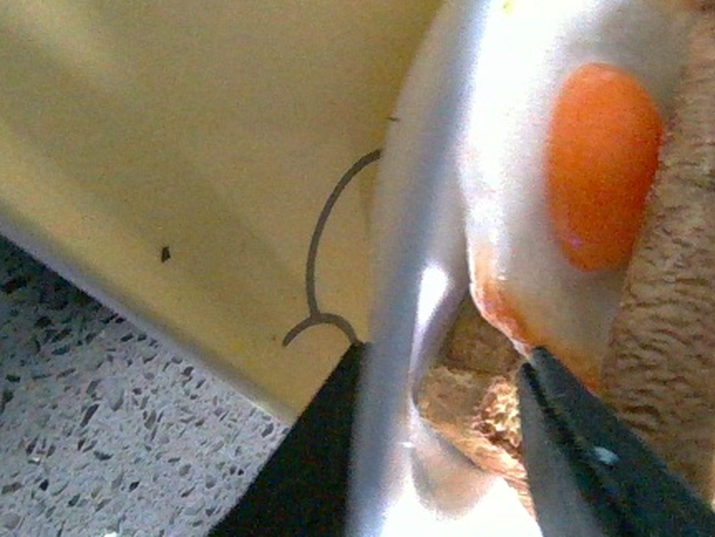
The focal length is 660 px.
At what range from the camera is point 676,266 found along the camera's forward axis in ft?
0.353

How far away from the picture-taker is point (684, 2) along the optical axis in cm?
12.0

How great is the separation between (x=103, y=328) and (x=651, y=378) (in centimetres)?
8.8

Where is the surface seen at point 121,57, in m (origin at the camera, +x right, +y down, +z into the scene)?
(-0.030, -0.027, 0.085)

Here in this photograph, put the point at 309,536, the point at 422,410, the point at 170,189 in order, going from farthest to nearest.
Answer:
the point at 422,410, the point at 170,189, the point at 309,536

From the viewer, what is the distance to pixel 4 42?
7.3cm

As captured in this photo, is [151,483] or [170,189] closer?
[170,189]

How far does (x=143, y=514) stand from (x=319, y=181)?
71mm

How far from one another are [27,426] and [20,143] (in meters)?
0.051

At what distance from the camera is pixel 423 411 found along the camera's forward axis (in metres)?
0.112

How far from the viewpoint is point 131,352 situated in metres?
0.117

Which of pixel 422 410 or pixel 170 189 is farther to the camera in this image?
pixel 422 410

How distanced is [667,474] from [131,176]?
7.4 centimetres

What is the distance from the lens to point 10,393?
0.337ft

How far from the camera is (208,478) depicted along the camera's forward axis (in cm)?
13.9

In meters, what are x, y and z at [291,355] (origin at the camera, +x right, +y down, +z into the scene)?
(-0.011, 0.015, 0.117)

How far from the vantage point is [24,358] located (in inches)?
4.05

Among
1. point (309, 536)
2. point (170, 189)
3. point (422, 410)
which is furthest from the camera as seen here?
point (422, 410)

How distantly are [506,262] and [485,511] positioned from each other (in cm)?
5.3

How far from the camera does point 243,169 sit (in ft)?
0.335

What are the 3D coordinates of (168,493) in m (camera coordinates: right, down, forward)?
(-0.036, 0.043, 0.132)

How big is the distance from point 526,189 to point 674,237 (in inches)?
1.05

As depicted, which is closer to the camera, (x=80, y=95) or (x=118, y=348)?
(x=80, y=95)
